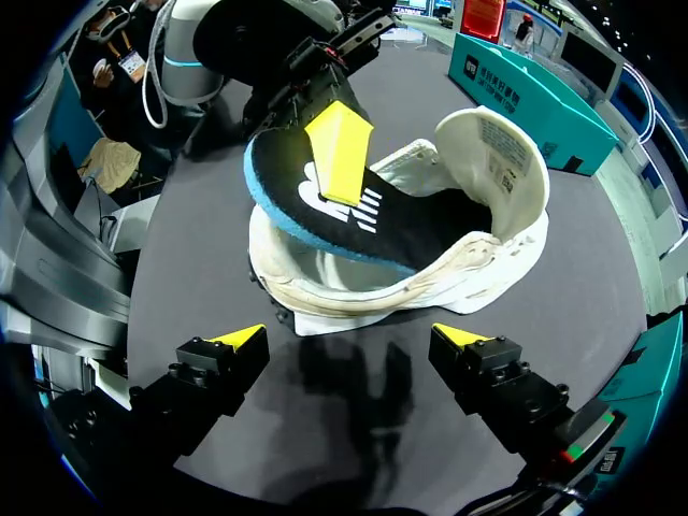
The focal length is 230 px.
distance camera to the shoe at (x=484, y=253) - 4.3 inches
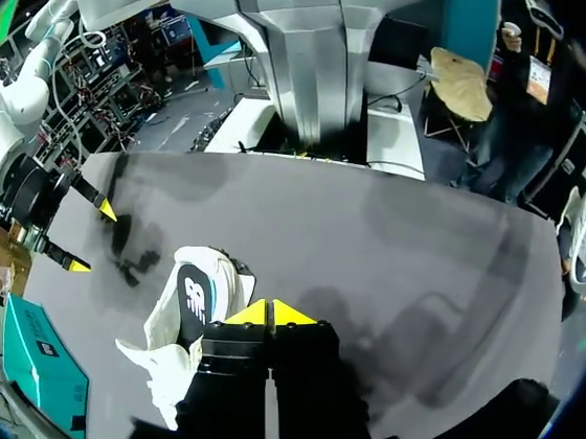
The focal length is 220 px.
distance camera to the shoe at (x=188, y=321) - 9.6 inches
